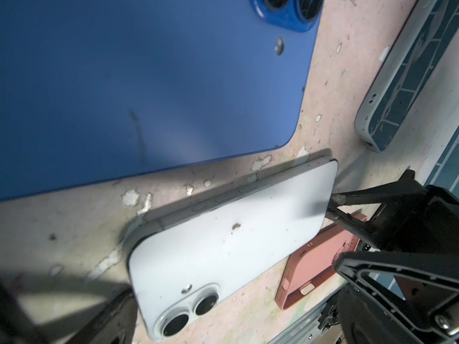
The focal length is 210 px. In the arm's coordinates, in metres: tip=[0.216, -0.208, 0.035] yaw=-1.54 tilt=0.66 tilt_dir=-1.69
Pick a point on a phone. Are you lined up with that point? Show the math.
Phone: pixel (200, 251)
Going straight down, the gripper lands at: (211, 265)
Error right in the image: about -0.006 m
Error up in the image: about 0.014 m
Image right, in the arm's axes = (cos(yaw), sin(yaw)) = (cos(-1.54), sin(-1.54)) = (0.031, -1.000)
Image up, in the arm's axes = (-sin(yaw), cos(yaw)) = (1.000, 0.031)
Move = error right * image right + error up * image up = -0.006 * (0.031, -1.000) + 0.014 * (1.000, 0.031) = (0.014, 0.006) m
New position = tip + move = (0.216, -0.208) + (0.014, 0.006) = (0.230, -0.202) m
Distance to move = sqrt(0.014^2 + 0.006^2) = 0.015 m
Lined up (within 0.02 m)? 0.015 < 0.02, so yes
